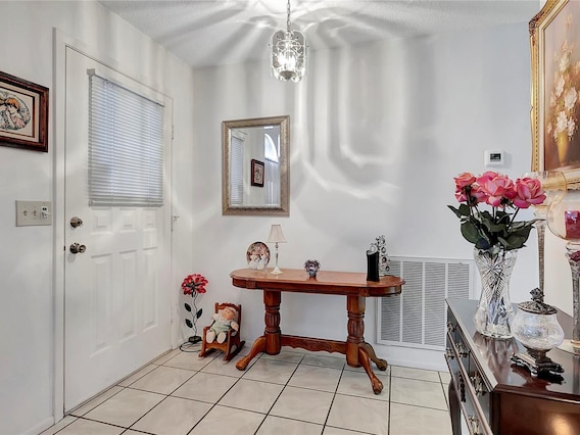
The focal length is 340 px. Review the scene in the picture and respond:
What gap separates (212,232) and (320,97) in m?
1.52

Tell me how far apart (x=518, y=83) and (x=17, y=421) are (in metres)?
3.66

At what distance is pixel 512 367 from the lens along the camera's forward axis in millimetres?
923

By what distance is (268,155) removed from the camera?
9.61 ft

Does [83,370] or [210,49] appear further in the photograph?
[210,49]

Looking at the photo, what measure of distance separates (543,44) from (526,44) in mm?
1094

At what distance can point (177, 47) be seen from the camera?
9.20ft

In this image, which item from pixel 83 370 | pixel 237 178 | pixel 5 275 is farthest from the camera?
pixel 237 178

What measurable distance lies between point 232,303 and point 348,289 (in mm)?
1221

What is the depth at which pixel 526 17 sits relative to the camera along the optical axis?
2.32 metres

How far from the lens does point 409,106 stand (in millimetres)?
2606

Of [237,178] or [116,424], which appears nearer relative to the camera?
[116,424]

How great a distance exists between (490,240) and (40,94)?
2.27 m

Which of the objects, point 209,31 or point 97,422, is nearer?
point 97,422

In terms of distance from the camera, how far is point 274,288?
2455 mm

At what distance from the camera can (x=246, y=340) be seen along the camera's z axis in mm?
3038

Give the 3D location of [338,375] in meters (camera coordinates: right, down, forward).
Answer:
(0.36, 1.16, 2.48)

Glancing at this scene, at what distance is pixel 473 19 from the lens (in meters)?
2.37

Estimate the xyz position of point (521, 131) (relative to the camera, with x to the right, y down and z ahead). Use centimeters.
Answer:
(164, -61, 237)

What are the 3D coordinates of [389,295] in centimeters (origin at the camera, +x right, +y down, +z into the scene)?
(66, 52, 225)

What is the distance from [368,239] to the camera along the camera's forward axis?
8.86 ft

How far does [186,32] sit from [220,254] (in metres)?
1.83

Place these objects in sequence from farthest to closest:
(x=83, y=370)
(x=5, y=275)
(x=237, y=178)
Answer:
(x=237, y=178), (x=83, y=370), (x=5, y=275)
